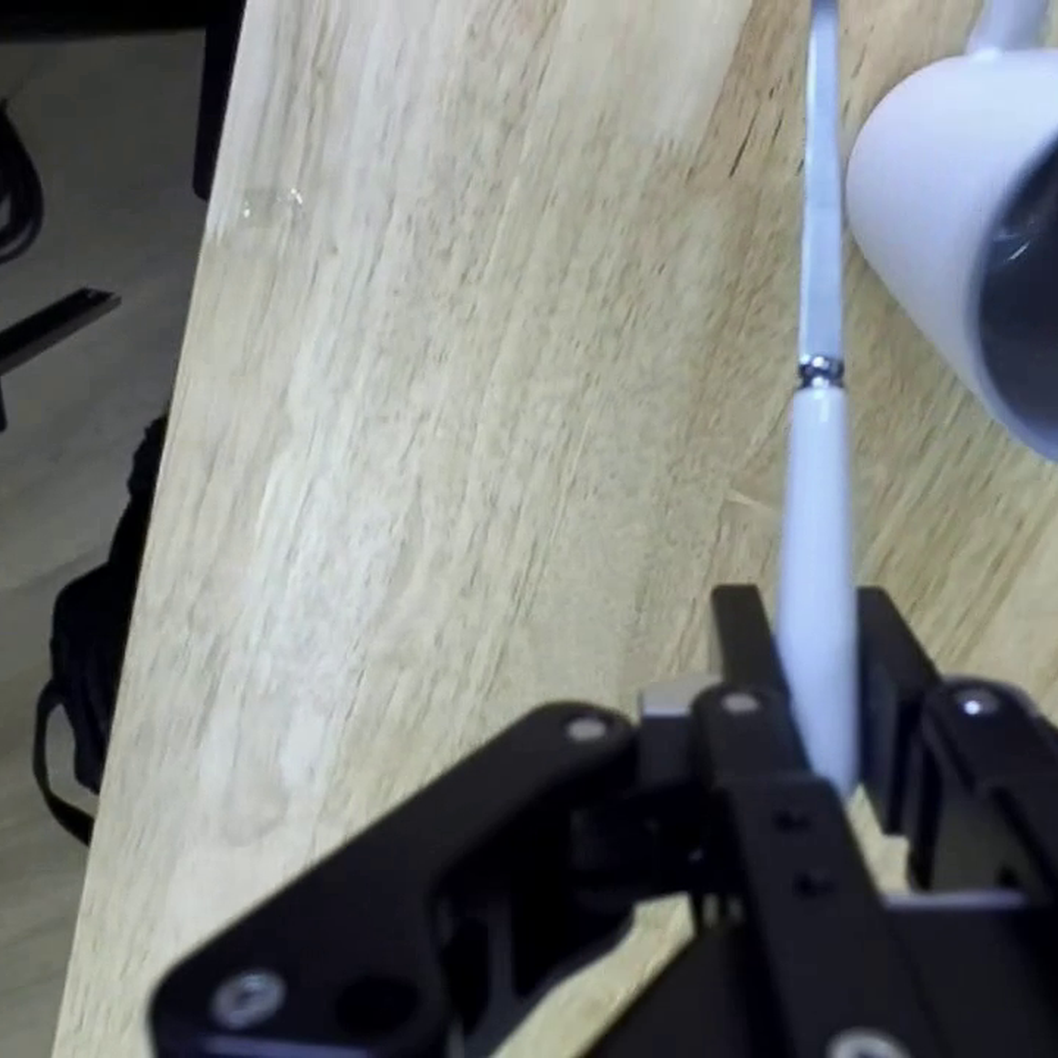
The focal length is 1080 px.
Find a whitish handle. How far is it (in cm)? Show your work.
Location: (817, 622)
Endpoints: (779, 592), (854, 589)
Apparent size = sqrt((854 - 779)^2 + (592 - 589)^2) = 75 px
Actual size: about 1.1 cm
Depth = focal length * actual size / apparent size = 1080 * 1.1 / 75 = 15.8 cm
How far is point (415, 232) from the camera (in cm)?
34.1
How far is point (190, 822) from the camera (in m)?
0.445
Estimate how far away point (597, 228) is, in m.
0.339
